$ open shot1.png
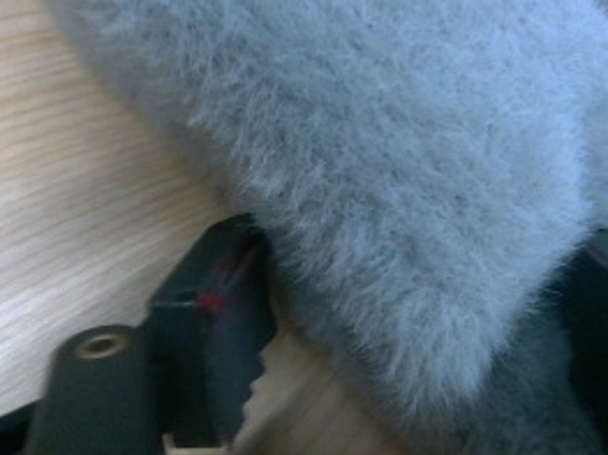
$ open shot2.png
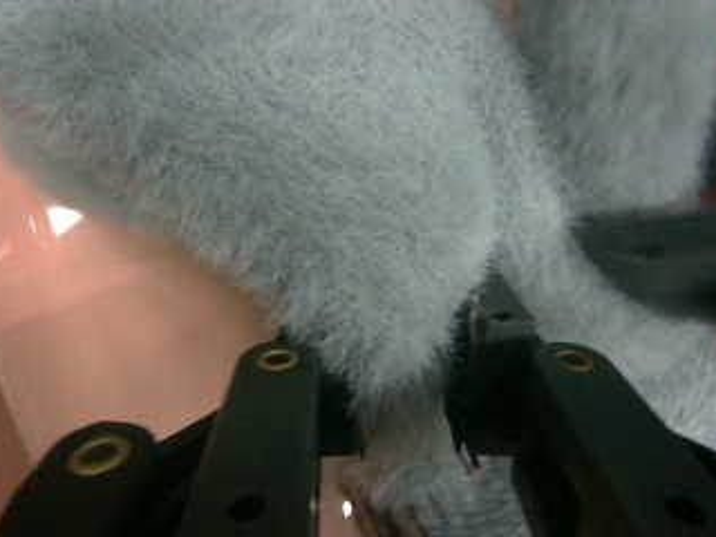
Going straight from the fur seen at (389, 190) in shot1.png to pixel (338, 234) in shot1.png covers 11mm.
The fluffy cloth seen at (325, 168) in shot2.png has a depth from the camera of 82mm.
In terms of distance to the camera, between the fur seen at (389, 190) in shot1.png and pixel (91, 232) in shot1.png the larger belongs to pixel (91, 232) in shot1.png.
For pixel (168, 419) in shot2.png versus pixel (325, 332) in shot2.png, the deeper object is pixel (168, 419) in shot2.png.
